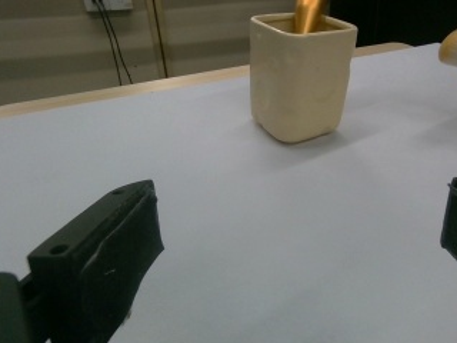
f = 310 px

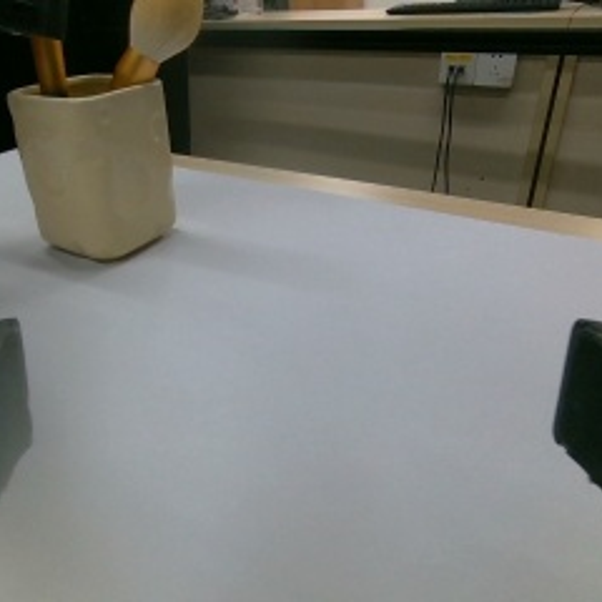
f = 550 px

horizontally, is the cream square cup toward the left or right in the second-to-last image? right
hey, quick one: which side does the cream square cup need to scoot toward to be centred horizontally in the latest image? right
